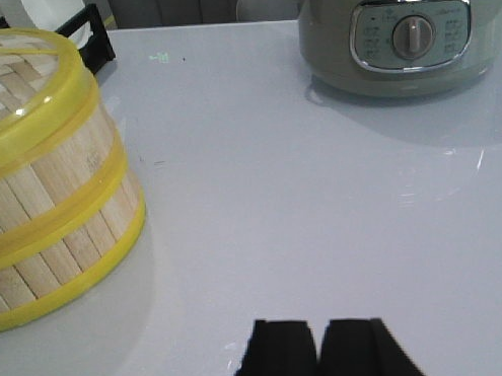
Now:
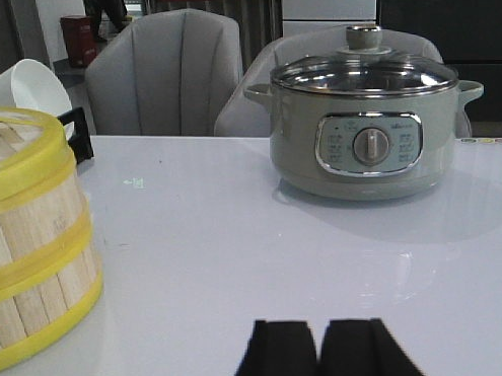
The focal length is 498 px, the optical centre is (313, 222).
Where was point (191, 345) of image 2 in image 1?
[237, 271]
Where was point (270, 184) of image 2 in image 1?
[302, 81]
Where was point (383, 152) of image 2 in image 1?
[427, 43]
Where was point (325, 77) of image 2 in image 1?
out of view
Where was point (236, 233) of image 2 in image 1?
[271, 144]
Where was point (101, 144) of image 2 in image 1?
[122, 41]
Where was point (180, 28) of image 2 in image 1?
out of view
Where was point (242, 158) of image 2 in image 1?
[270, 49]
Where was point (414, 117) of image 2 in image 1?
out of view
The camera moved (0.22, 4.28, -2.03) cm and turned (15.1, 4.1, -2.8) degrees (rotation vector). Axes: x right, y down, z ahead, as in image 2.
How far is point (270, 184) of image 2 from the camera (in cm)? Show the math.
In image 1: (302, 81)
Lens distortion: small
Without the rotation = (302, 81) rotated by (-15.1, -4.1, 2.8) degrees = (271, 214)
Disparity in y = 214 - 184 = 30 px
Pixels from centre = 214 - 222 = -8 px
Depth = (focal length * move down - pixels from centre * move ahead) / disparity = (498 * 4.28 - (-8) * (-2.03)) / 30 = (2131.44 - 16.24) / 30 = 2115.2 / 30 = 70.5 cm
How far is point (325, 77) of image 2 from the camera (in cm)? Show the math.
In image 1: out of view, so can't triangulate
Estimated depth ≈ 59.0 cm
